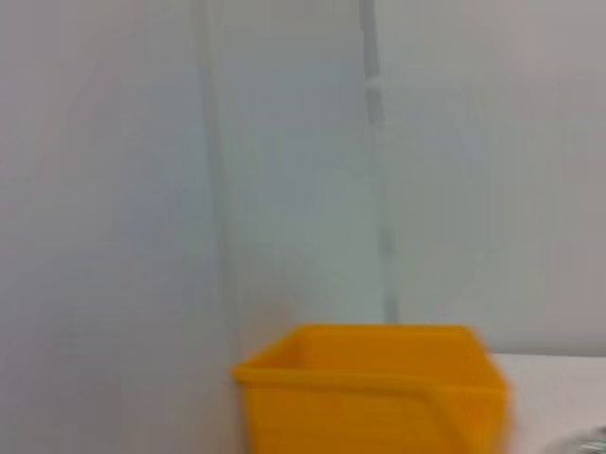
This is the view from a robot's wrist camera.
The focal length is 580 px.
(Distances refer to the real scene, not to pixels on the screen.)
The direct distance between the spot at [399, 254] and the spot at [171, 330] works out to 48.7 cm.
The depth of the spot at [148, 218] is 43.5 cm.
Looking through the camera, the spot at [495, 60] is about 77.2 cm away.
